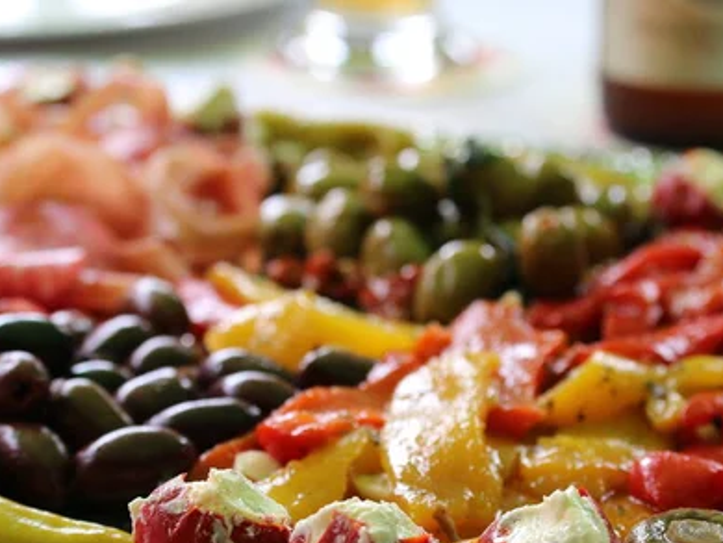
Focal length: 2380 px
i need the depth for the sliced bell pepper at <445, 445>
In m, please. Answer in JSON. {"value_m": 0.556}
Compute the depth of the yellow pepper strip at <308, 328> in camera coordinates. In m, please. Answer in JSON. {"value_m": 0.636}
How far from the camera would you say the spot at pixel <473, 516> is? In m, please. Answer in JSON. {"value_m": 0.545}
Is the spot at pixel <584, 440> less than 0.2 meters out from the lens? Answer in JSON. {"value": false}
From the spot at pixel <234, 432>, how far is the sliced bell pepper at <445, 445>? In m, please. Answer in JSON. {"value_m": 0.058}
What depth does the camera see the spot at pixel <234, 432> at? In m, please. Answer in JSON. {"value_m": 0.582}
distance from camera to the spot at pixel <84, 414>? In m, please. Answer in JSON. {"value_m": 0.576}
